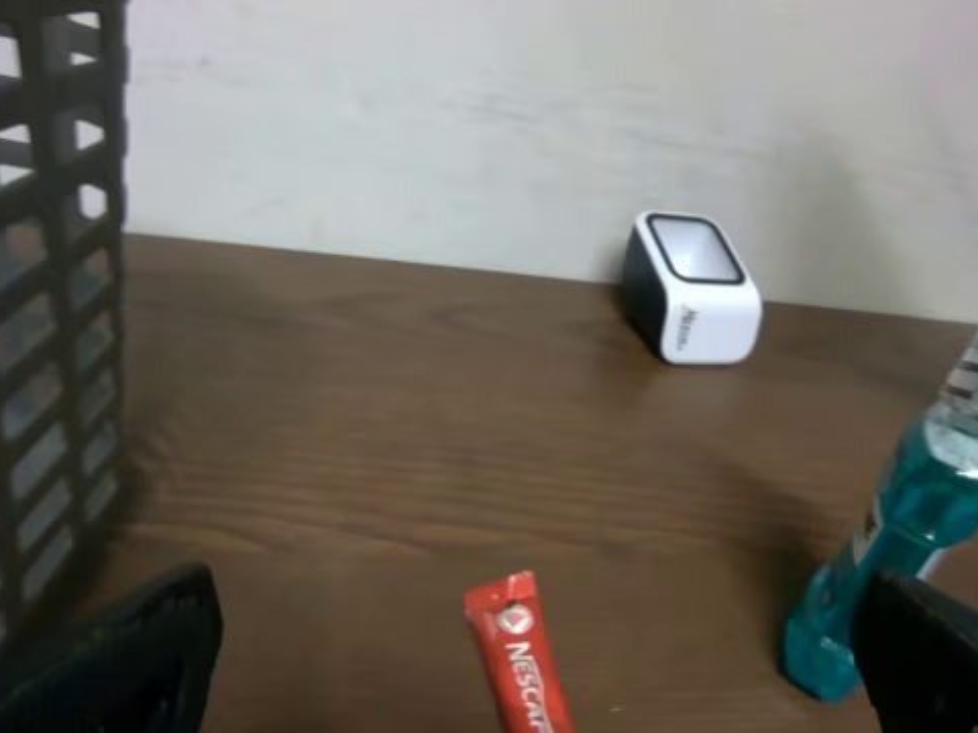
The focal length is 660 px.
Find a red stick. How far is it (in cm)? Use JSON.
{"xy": [502, 603], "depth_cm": 29.4}
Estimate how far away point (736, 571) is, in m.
0.351
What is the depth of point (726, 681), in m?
0.292
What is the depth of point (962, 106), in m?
0.609
